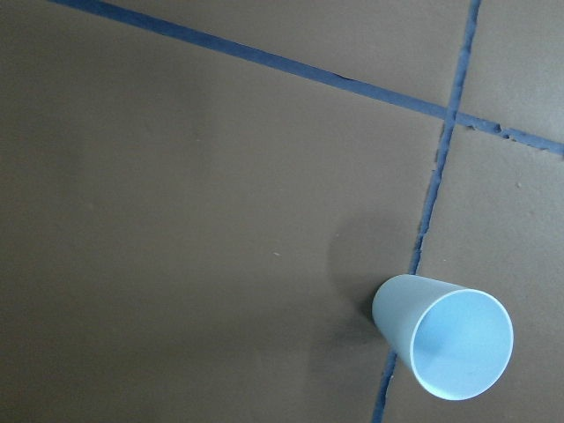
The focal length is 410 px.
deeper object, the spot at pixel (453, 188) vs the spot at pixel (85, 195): the spot at pixel (453, 188)
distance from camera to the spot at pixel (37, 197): 288 mm
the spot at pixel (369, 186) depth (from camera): 335 mm
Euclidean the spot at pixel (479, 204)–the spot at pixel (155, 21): 299 mm
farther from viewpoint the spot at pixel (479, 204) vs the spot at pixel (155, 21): the spot at pixel (479, 204)
